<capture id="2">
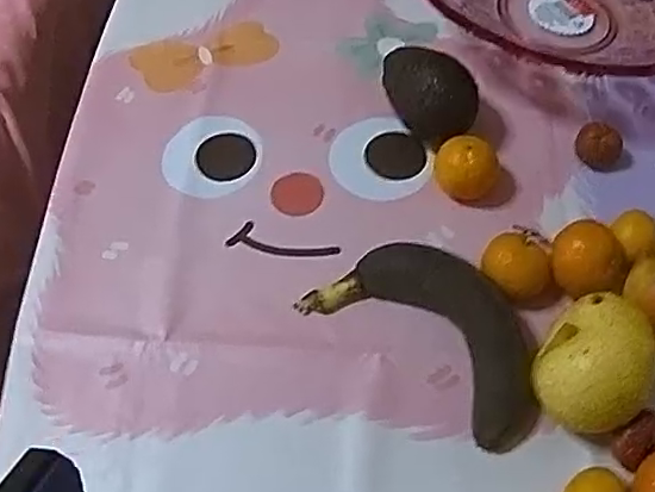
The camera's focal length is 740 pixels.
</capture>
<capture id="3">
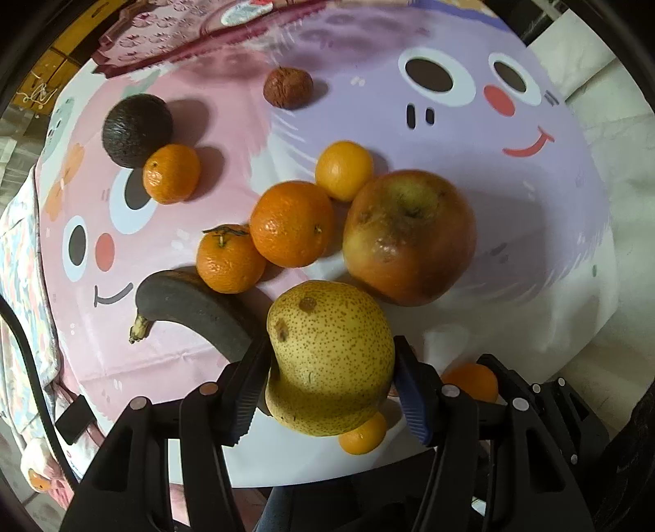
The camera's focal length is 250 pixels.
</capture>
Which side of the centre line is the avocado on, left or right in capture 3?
left

